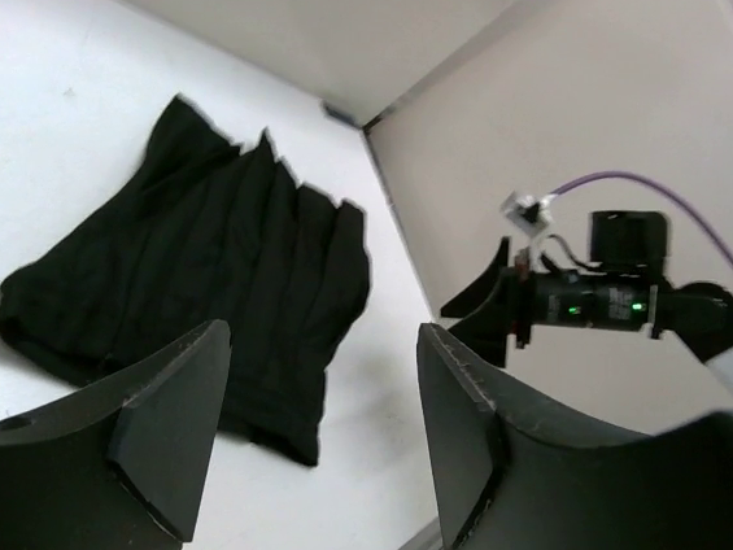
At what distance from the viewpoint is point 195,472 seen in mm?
116

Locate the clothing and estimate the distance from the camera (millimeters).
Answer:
[195, 286], 466 millimeters

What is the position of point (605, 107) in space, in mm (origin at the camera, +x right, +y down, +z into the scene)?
(381, -269, 829)

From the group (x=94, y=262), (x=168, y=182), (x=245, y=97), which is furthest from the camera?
(x=245, y=97)

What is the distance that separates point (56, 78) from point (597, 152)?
2.505 ft

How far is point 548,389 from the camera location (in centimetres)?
88.1

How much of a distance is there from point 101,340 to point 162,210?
14.3cm

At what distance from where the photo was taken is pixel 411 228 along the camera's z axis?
102.8 centimetres

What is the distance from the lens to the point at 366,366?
68.0cm

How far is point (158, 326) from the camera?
0.419m

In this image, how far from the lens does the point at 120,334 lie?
1.269ft

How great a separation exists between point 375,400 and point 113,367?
36.1 centimetres

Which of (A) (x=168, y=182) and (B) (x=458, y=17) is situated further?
(B) (x=458, y=17)

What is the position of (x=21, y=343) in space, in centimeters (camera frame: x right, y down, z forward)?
(-24.1, 4.8, 34.1)

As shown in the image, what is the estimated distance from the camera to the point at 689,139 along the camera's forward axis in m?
0.765

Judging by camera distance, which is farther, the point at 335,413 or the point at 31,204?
the point at 335,413

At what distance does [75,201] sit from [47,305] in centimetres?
11.9

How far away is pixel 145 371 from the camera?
99 mm
